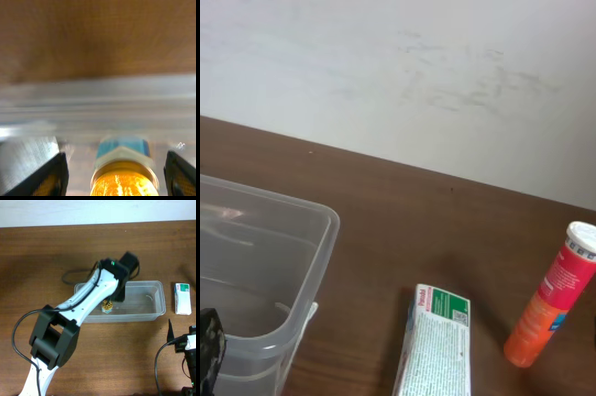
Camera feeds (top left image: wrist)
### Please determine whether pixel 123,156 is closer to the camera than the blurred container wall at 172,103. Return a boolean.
True

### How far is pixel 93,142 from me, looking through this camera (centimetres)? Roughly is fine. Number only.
16

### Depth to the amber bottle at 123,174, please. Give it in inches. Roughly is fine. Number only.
4

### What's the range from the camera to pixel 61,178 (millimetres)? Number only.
87

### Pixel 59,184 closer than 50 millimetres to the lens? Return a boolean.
False

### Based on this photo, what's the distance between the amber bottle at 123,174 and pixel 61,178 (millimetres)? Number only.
33

